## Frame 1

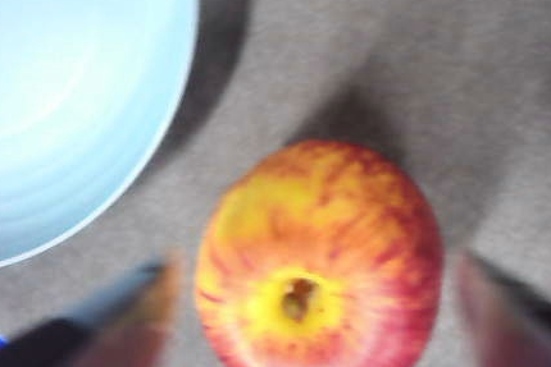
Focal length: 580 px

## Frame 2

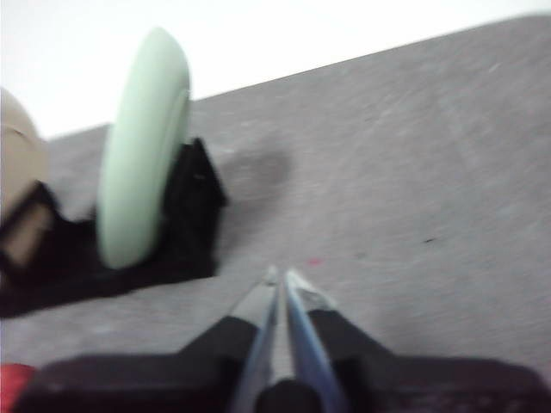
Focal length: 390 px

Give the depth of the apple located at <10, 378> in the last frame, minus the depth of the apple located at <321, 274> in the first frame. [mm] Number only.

71

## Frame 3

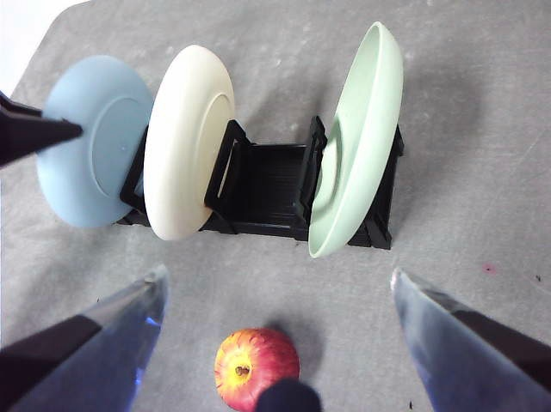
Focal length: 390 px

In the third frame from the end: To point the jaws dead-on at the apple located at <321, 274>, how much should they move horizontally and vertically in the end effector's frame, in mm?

1 to the right, 3 down

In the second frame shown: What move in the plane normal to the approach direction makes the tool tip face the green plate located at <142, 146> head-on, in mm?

87 to the left, 19 up

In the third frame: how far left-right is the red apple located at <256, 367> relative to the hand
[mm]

21 to the left

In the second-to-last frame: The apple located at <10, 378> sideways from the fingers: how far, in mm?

145 to the left

